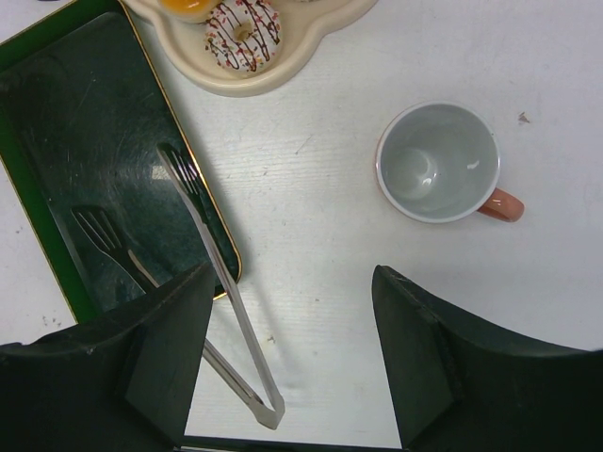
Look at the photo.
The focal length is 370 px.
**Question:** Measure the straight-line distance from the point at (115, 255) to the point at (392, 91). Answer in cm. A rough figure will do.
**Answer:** Measured in 3D, the distance from the point at (115, 255) to the point at (392, 91) is 30 cm.

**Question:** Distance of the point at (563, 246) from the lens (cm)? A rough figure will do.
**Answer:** The depth of the point at (563, 246) is 33 cm.

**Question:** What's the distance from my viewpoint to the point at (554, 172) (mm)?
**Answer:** Relative to the camera, the point at (554, 172) sits at a depth of 330 mm.

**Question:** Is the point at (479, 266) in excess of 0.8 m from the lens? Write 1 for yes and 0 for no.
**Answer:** 0

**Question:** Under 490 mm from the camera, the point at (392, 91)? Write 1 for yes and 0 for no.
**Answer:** 1

